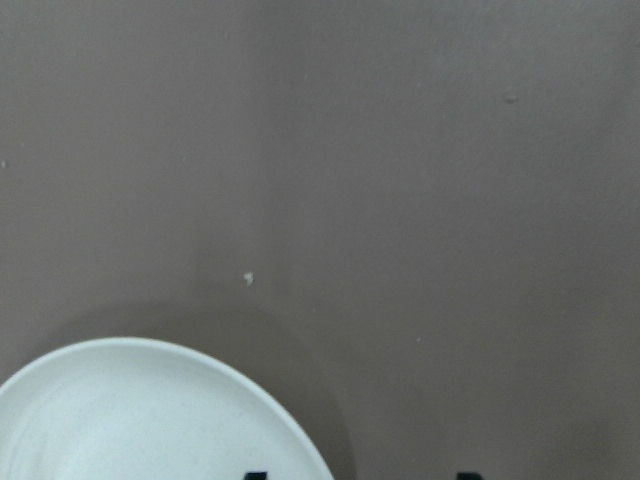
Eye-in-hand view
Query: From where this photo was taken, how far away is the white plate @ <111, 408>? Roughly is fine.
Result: 23cm
